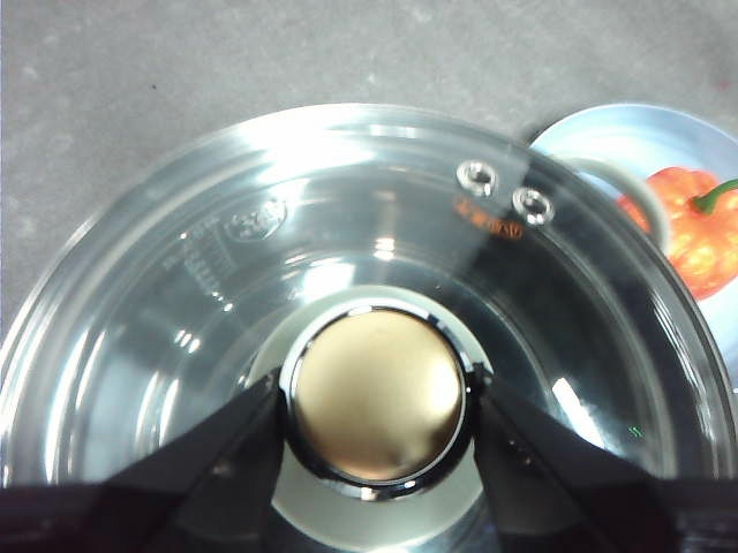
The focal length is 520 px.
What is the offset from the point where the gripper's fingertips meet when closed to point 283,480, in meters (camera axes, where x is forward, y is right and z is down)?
(0.000, -0.024, 0.025)

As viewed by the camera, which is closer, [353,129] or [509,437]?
[509,437]

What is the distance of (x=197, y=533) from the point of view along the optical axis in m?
0.08

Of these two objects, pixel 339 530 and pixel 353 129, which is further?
pixel 353 129

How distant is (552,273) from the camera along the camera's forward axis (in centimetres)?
19.1

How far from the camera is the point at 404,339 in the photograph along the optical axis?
116 mm

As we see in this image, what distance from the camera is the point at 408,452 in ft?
0.36

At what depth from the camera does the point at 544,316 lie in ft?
0.64

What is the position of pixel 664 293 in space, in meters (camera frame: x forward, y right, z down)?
(0.177, 0.097, 0.005)

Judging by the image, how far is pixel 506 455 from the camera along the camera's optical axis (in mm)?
98

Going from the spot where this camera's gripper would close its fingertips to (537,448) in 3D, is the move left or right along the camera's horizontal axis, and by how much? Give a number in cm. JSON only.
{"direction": "right", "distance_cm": 2.7}

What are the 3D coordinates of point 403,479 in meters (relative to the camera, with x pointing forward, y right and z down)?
(0.108, 0.005, 0.042)

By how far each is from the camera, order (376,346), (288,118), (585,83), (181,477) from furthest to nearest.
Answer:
(585,83)
(288,118)
(376,346)
(181,477)

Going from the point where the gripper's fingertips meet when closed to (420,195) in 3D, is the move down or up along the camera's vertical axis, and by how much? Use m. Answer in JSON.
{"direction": "up", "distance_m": 0.058}

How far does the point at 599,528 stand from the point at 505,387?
47 mm

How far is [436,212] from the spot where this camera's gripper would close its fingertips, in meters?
0.09

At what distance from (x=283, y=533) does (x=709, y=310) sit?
1.016 ft

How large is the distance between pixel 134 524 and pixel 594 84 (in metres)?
0.42

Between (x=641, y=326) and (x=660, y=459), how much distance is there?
1.70 inches

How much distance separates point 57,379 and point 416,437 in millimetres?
133

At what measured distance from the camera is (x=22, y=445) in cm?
16.7

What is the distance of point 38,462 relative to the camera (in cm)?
17.0

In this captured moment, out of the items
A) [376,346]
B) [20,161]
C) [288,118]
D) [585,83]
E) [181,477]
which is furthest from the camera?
[585,83]

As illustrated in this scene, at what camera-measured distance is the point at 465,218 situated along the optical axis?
0.646ft

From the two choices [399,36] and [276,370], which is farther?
[399,36]

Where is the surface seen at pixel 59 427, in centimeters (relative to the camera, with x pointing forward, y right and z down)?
(17.6, -10.6, 5.0)

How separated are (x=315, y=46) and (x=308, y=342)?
33.6cm
